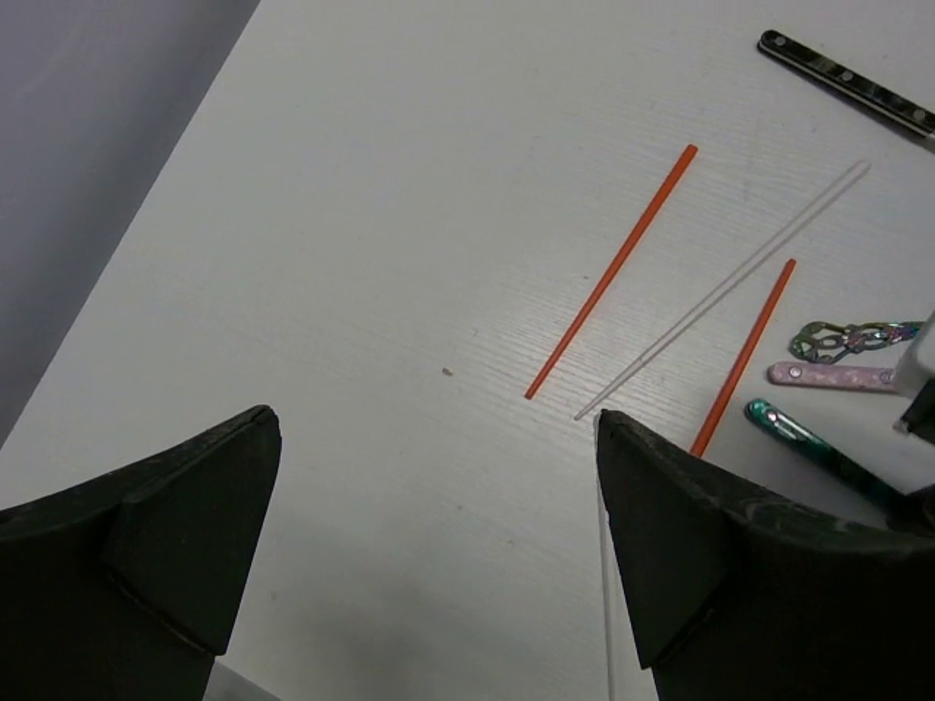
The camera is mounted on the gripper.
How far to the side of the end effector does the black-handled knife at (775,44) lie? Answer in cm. 20.5 centimeters right, approximately.
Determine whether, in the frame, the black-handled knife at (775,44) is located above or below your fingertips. The black-handled knife at (775,44) appears above the fingertips in the frame.
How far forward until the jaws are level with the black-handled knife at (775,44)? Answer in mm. 301 millimeters in the pointing direction.
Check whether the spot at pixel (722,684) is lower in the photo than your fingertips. Yes.
